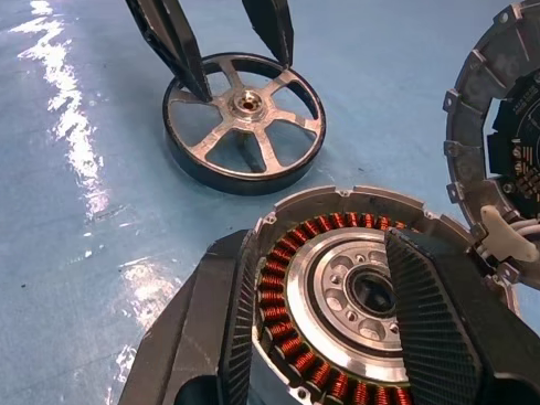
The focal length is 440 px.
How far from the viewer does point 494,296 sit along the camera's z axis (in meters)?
0.071

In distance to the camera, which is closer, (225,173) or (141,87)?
(225,173)

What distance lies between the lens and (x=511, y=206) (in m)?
0.151

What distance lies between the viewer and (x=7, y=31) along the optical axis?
337 millimetres

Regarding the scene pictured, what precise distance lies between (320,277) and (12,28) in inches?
13.26

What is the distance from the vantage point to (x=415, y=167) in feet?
0.814

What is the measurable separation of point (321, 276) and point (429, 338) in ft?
0.248

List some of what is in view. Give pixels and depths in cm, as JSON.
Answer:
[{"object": "matt silver-grey metal motor housing", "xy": [350, 311], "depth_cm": 14.5}]

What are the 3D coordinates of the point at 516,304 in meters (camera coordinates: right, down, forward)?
(0.085, 0.035, 0.148)

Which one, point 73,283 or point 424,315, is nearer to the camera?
point 424,315

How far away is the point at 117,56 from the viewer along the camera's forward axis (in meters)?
0.316

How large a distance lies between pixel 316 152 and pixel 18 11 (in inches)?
12.05

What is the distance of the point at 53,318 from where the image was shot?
0.166 meters

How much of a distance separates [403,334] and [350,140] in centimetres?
18.4

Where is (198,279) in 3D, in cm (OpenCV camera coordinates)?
(-1.3, 1.4, 7.7)

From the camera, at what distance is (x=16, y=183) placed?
216 millimetres

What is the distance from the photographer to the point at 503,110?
0.146m

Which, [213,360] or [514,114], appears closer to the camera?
[213,360]
